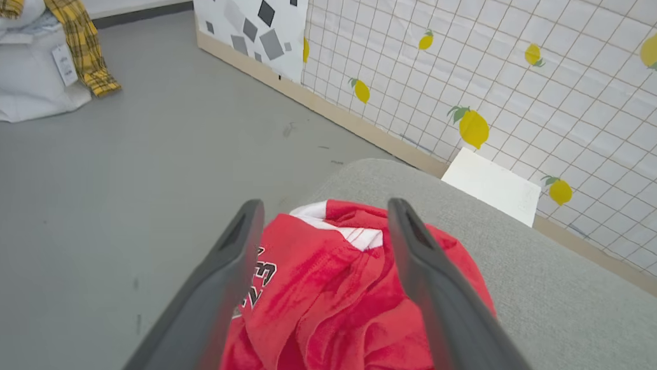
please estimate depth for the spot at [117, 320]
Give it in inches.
21.8
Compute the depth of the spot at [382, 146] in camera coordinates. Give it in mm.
1016
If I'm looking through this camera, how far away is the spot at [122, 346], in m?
0.523
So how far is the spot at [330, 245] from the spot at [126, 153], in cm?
84.6
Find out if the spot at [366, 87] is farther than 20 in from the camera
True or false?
True.
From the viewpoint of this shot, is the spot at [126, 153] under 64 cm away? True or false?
False.
